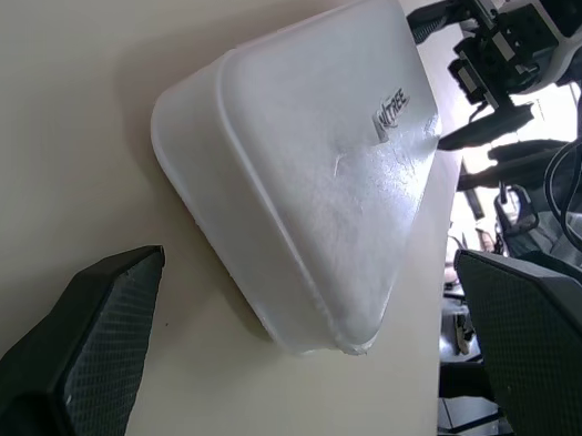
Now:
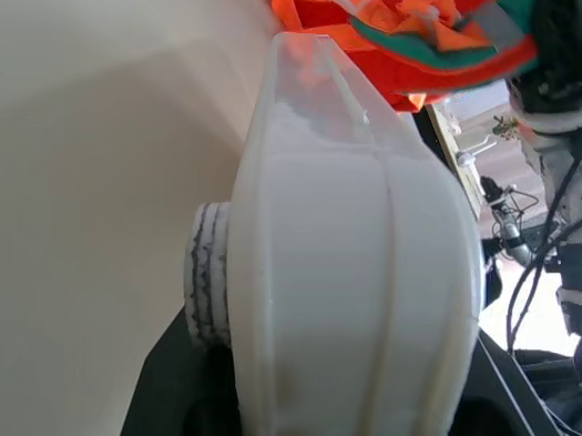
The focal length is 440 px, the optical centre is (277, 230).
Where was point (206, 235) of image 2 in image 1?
moved
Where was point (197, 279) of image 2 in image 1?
moved
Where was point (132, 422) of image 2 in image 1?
on the gripper
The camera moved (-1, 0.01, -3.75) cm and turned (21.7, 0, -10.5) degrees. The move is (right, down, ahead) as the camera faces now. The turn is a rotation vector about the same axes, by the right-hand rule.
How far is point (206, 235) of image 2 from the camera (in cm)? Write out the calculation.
Match in image 1: it moved, so can't triangulate
Depth ≈ 6.0 cm
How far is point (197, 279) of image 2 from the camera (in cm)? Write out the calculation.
Match in image 1: it moved, so can't triangulate
Depth ≈ 5.9 cm
